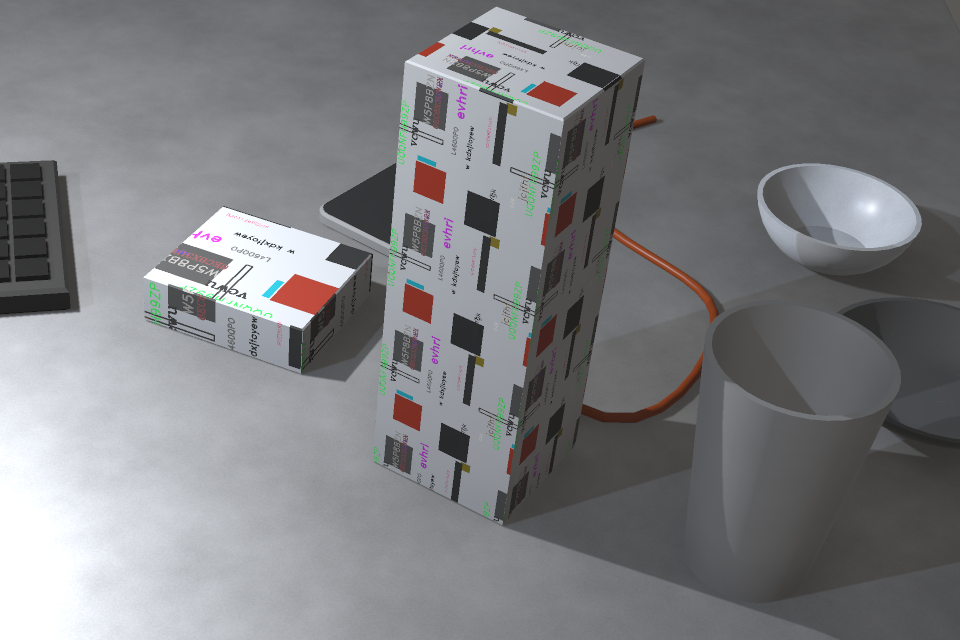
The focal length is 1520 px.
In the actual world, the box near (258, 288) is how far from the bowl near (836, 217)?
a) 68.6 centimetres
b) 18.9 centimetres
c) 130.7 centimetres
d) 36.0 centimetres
d)
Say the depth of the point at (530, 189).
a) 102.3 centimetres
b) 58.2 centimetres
b)
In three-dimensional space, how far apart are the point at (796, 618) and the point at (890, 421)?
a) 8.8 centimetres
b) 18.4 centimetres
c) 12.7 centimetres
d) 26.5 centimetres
c)
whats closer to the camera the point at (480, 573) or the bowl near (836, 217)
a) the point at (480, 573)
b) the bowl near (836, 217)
a)
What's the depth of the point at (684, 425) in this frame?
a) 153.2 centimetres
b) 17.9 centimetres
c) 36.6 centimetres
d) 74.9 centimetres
d)
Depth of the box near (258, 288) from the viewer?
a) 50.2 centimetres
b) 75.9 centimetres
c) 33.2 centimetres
b)
